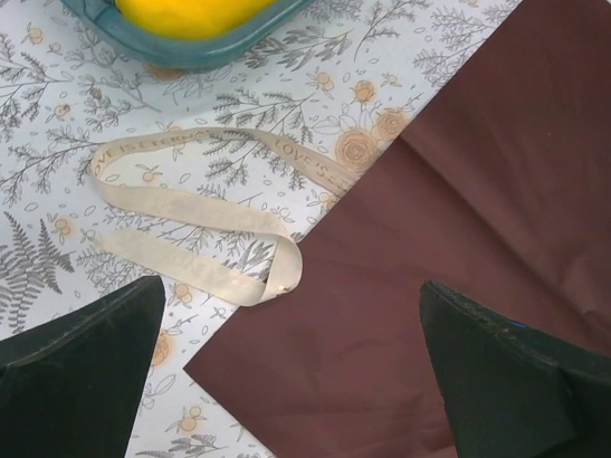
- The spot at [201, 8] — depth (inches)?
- 11.5 inches
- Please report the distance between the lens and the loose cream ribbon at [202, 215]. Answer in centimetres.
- 36.0 centimetres
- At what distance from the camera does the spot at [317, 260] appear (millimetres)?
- 372 millimetres
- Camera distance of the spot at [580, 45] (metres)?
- 0.435 metres
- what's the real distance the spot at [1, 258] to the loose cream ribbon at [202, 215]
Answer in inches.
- 6.3 inches
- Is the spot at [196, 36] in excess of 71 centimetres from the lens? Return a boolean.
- false
